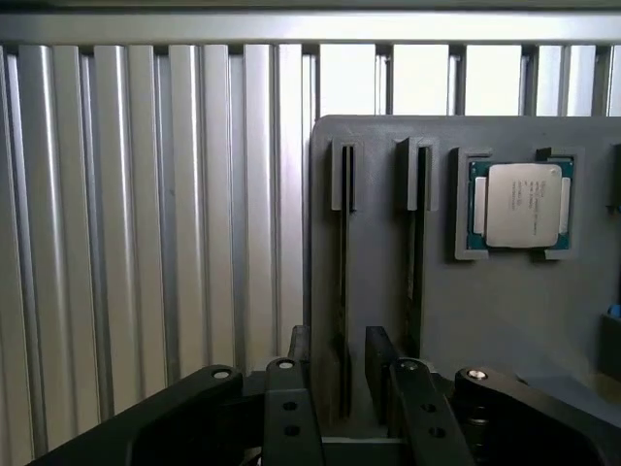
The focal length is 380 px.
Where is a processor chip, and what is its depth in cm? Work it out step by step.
Pixel: (522, 218)
Edge pixels: (522, 247), (524, 163)
Apparent size = √((524 − 522)² + (247 − 163)²) = 84 px
True size ≈ 4.2 cm
Depth = focal length × true size / apparent size = 380 × 4.2 / 84 = 19.0 cm
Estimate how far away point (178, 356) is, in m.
0.223
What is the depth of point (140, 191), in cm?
21.4
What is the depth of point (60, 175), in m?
0.213
